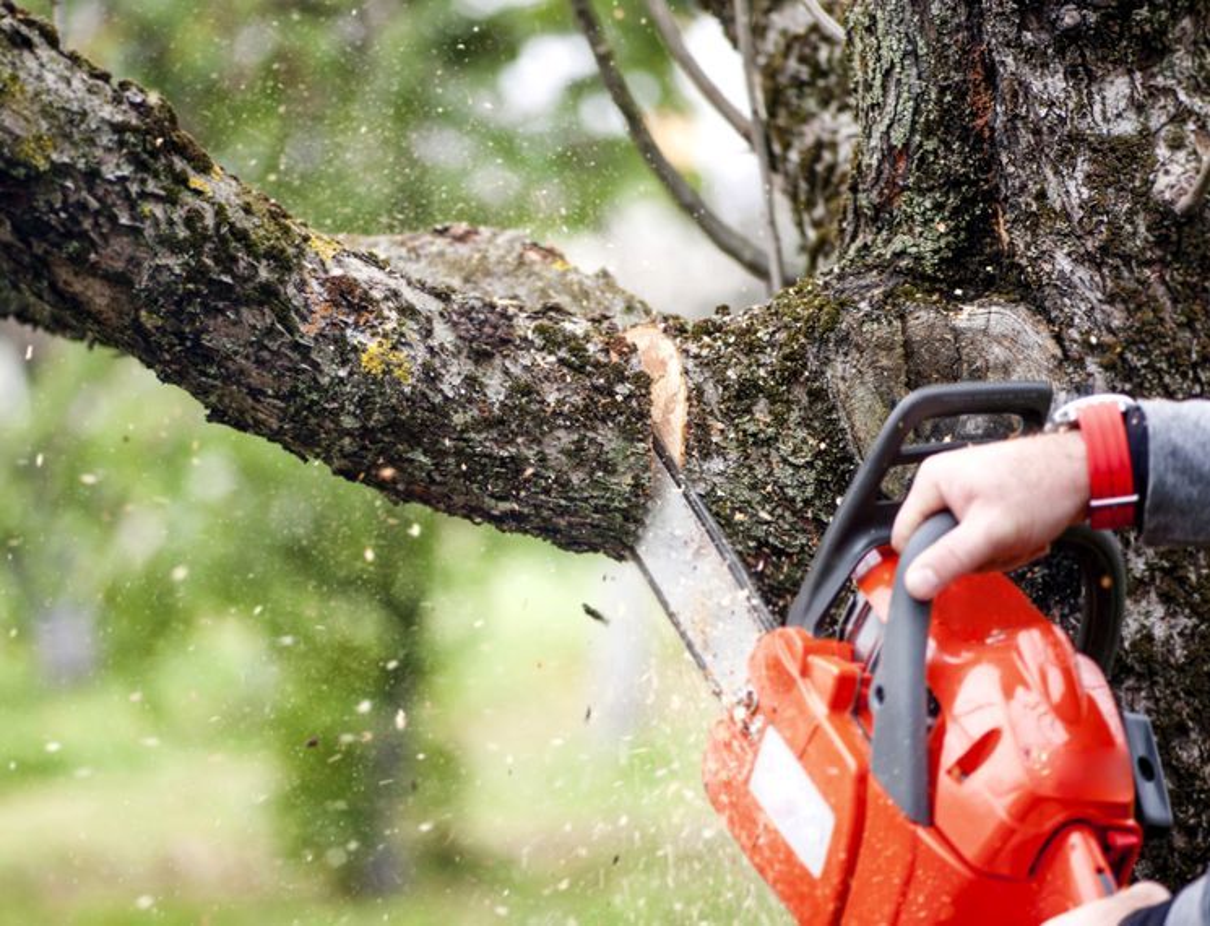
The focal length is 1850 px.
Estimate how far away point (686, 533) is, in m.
1.238
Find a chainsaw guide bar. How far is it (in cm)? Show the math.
Position in the image: (699, 582)
Edges: (653, 439), (741, 696)
Apparent span = √((741 − 653)² + (696 − 439)²) = 272 px
Real span ≈ 18.1 cm
Depth = focal length × real span / apparent span = 1850 × 18.1 / 272 = 123.1 cm
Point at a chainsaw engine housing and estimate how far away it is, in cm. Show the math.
Position in the image: (978, 765)
Edges: (705, 762), (1131, 775)
Apparent span = √((1131 − 705)² + (775 − 762)²) = 426 px
Real span ≈ 21.6 cm
Depth = focal length × real span / apparent span = 1850 × 21.6 / 426 = 93.8 cm
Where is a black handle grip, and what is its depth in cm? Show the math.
Position in the image: (907, 688)
Edges: (900, 808), (916, 528)
Apparent span = √((916 − 900)² + (808 − 528)²) = 280 px
Real span ≈ 14.2 cm
Depth = focal length × real span / apparent span = 1850 × 14.2 / 280 = 93.8 cm
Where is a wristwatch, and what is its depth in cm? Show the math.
Position in the image: (1110, 455)
Edges: (1097, 395), (1126, 527)
Apparent span = √((1126 − 1097)² + (527 − 395)²) = 135 px
Real span ≈ 7.0 cm
Depth = focal length × real span / apparent span = 1850 × 7.0 / 135 = 95.9 cm
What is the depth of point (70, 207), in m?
1.107
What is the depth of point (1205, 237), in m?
1.143
